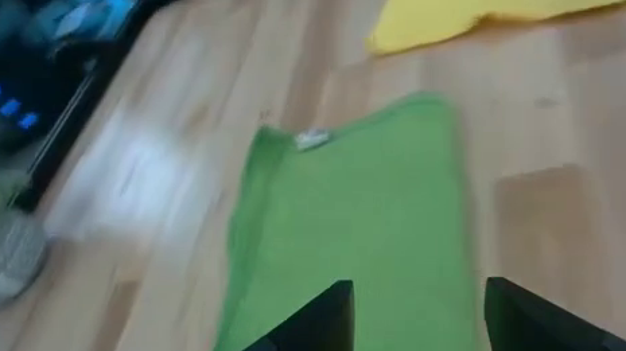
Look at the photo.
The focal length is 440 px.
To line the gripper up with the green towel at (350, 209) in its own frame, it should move 27 mm left and 32 mm down.
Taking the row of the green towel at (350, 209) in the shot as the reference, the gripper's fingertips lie below it.
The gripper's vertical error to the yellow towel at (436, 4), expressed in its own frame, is 102 mm up.
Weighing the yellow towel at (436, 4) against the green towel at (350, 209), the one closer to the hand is the green towel.
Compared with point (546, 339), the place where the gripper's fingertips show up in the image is higher.
